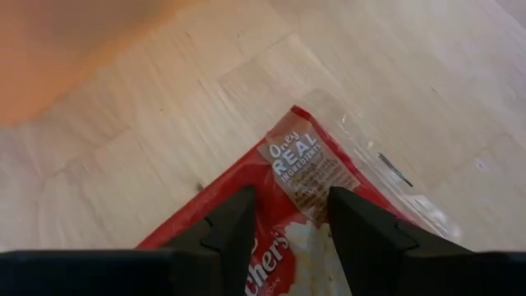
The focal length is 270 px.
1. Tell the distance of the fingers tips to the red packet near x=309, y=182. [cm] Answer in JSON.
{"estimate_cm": 0.9}
